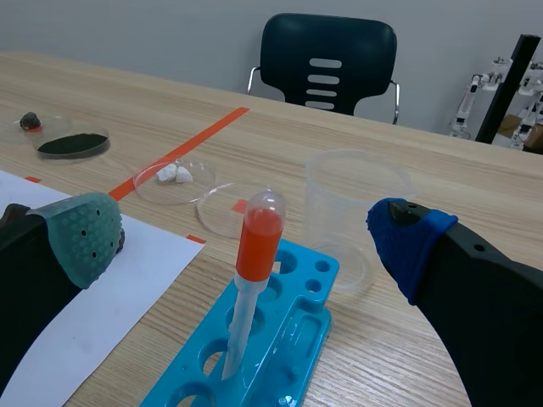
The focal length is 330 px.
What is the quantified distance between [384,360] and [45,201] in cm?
34.9

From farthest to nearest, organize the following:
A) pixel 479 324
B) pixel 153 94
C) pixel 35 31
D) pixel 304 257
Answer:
1. pixel 35 31
2. pixel 153 94
3. pixel 304 257
4. pixel 479 324

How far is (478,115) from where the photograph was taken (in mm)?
1612

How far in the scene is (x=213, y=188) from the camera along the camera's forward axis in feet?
1.227

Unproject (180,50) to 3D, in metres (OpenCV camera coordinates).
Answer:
(-0.331, -0.519, 1.130)

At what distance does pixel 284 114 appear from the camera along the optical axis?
0.568 meters

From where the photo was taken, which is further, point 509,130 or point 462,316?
point 509,130

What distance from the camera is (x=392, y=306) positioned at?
10.25 inches

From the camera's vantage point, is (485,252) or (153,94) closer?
(485,252)

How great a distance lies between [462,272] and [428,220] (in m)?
0.017

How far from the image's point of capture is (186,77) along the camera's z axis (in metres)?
1.190

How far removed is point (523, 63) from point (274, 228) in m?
1.820

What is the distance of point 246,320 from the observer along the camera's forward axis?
0.398ft

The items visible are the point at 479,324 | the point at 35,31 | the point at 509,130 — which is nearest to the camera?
the point at 479,324

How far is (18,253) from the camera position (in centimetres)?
7.4

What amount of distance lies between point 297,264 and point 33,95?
0.616m

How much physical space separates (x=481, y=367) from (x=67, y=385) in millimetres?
225

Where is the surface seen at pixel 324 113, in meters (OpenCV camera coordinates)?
(0.083, -0.155, 0.581)

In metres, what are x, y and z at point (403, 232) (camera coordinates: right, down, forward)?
(0.038, 0.009, 0.099)

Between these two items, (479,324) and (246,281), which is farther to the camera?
(246,281)

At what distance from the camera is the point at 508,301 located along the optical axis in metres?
0.066

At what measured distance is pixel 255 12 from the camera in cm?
110.4

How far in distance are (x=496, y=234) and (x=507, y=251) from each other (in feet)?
0.081
